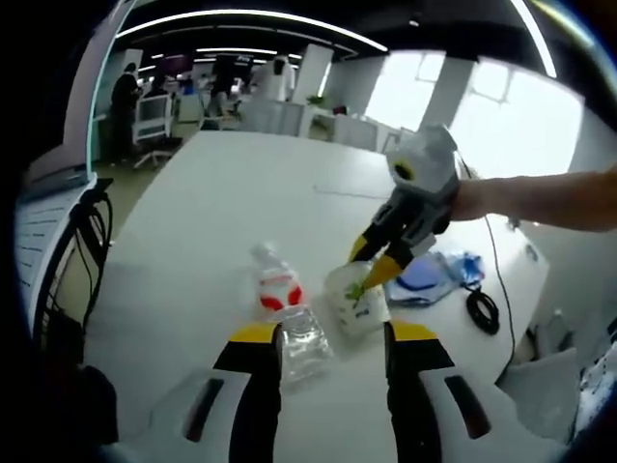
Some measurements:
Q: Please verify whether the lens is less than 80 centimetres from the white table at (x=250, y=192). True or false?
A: True.
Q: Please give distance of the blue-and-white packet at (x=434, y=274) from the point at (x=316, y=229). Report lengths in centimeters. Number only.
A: 25.6
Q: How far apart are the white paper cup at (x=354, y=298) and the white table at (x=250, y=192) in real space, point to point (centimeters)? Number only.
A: 34.0
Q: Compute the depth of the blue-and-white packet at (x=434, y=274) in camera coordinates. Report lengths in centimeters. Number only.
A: 34.8
